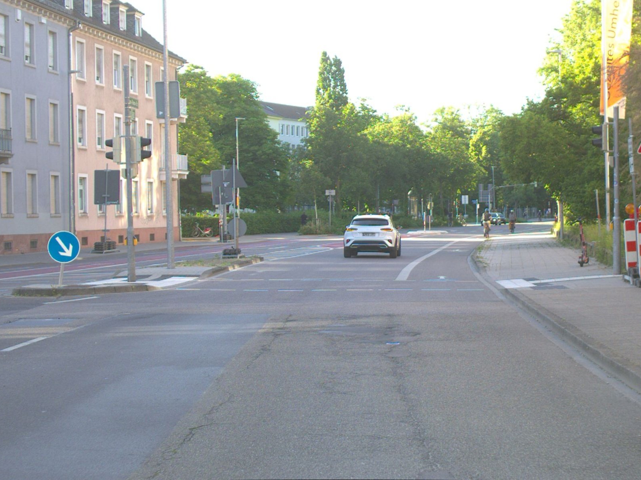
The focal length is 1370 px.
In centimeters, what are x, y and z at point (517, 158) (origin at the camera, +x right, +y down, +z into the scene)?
(765, -315, 5312)

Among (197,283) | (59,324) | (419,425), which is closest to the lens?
(419,425)

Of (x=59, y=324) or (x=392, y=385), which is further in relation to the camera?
(x=59, y=324)

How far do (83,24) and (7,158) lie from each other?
12362mm

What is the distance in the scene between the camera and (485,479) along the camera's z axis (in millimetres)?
7918

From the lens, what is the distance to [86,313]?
20302 millimetres

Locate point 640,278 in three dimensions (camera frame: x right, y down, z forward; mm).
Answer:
(5975, 718, 25565)

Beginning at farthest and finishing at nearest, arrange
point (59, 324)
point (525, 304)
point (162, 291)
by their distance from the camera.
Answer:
point (162, 291) > point (525, 304) > point (59, 324)

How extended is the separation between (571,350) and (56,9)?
170 ft

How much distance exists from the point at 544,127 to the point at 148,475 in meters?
45.5

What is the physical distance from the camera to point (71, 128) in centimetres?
6598

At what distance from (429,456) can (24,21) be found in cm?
5449

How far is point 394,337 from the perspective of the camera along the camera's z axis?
55.6 feet

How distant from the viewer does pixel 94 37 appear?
69452 mm

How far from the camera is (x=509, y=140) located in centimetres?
5219

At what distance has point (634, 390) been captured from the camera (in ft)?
39.8

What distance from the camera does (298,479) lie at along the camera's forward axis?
790cm

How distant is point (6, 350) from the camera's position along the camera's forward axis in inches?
607

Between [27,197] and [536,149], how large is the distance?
22.7 m

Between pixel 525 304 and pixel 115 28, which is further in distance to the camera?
pixel 115 28

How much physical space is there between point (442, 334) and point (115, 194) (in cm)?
4850

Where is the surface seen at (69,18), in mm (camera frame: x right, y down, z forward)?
(-11982, -10555, 65725)
